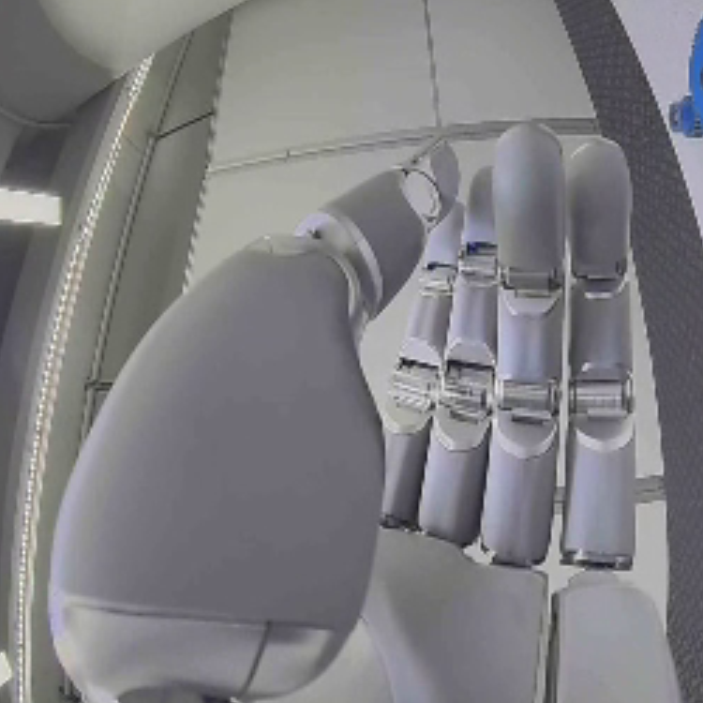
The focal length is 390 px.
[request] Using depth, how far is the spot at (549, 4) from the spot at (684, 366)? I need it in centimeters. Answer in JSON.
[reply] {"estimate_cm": 126.6}
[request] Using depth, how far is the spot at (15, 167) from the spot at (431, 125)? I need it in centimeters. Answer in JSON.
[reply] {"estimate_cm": 192.5}
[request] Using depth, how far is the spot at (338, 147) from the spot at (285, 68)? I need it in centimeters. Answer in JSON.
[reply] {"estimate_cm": 40.9}
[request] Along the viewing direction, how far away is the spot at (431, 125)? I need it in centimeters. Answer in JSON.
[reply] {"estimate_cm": 104.4}
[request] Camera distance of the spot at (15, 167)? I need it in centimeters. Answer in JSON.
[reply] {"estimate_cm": 135.7}
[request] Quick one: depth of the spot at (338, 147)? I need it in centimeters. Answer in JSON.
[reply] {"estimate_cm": 111.8}
